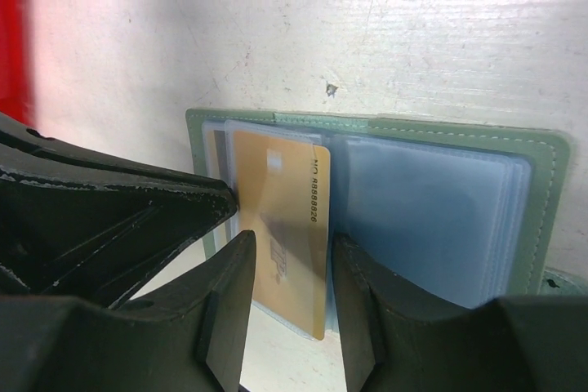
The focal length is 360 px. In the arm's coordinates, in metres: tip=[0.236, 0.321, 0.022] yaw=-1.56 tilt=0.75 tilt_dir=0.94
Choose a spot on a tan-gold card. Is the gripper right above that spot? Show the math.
Tan-gold card: at (282, 167)
Spot straight below the gripper: (296, 236)
Gap right in the picture: about -0.010 m
Gap up in the picture: about 0.029 m
Picture right, in the arm's axes = (cos(yaw), sin(yaw)) = (cos(-1.56), sin(-1.56)) = (0.011, -1.000)
Picture up, in the arm's axes = (-sin(yaw), cos(yaw)) = (1.000, 0.011)
Move = gap right * picture right + gap up * picture up = -0.010 * (0.011, -1.000) + 0.029 * (1.000, 0.011) = (0.029, 0.010) m
Goal = tip + move = (0.236, 0.321) + (0.029, 0.010) = (0.265, 0.331) m
Length of the move = sqrt(0.029^2 + 0.010^2) = 0.031 m
Lined up (within 0.02 m)? 0.031 >= 0.02, so no
